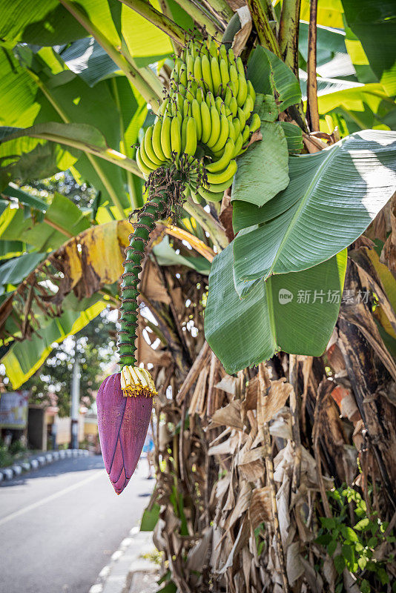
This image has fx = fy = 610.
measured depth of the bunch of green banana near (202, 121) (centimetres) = 216.4
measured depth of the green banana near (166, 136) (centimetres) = 212.0
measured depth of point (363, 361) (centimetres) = 282.0
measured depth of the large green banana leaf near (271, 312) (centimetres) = 218.8
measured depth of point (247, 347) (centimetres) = 212.0
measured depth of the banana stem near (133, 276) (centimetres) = 179.8
